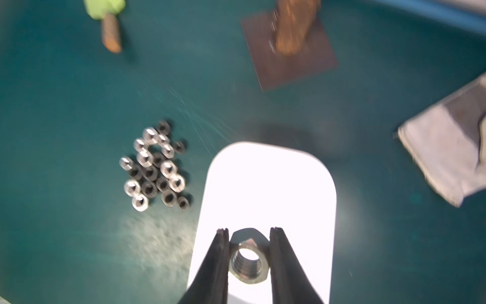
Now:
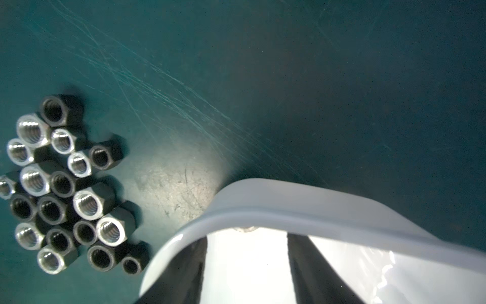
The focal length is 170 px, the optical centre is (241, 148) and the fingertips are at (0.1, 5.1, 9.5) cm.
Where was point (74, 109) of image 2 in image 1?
[170, 127]
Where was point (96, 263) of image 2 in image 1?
[167, 201]
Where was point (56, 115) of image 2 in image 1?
[163, 128]
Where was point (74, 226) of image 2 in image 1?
[158, 182]
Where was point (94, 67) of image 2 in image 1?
[181, 112]
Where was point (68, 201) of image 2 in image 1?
[159, 169]
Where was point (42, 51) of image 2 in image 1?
[160, 105]
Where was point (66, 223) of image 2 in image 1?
[155, 180]
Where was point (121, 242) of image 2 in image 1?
[181, 190]
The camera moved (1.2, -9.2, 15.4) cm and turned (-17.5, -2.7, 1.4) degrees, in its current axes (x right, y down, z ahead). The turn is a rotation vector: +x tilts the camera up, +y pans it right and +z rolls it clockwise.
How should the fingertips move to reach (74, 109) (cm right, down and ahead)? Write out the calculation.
In image 1: (170, 127)
Lens distortion: small
With the camera's turn undone = (170, 127) rotated by (17.5, 2.7, -1.4) degrees = (172, 73)
Shift in x = 172 - 74 = 98 px
Pixels from centre = 172 - 241 = -69 px
Depth = (focal length * move right - pixels from centre * move ahead) / shift = (170 * 1.2 - (-69) * 15.4) / 98 = (204 - (-1062.6)) / 98 = 1266.6 / 98 = 12.9 cm
Right of the camera ≈ -12.7 cm
Down from the camera ≈ -2.7 cm
Offset = (right, down, depth) - fingertips = (-12.7, -2.7, 12.9) - (0.1, 5.1, 9.5) = (-12.8, -7.8, 3.4) cm
Between the fingers? no
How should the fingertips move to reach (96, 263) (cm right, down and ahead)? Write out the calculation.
In image 1: (167, 201)
Lens distortion: small
With the camera's turn undone = (167, 201) rotated by (17.5, 2.7, -1.4) degrees = (180, 149)
Shift in y = 149 - 263 = -114 px
Pixels from centre = 149 - 148 = 1 px
Depth = (focal length * move down - pixels from centre * move ahead) / shift = (170 * (-9.2) - 1 * 15.4) / (-114) = (-1564 - 15.4) / (-114) = -1579.4 / (-114) = 13.9 cm
Right of the camera ≈ -11.9 cm
Down from the camera ≈ 8.8 cm
Offset = (right, down, depth) - fingertips = (-11.9, 8.8, 13.9) - (0.1, 5.1, 9.5) = (-12.0, 3.7, 4.4) cm
Between the fingers? no
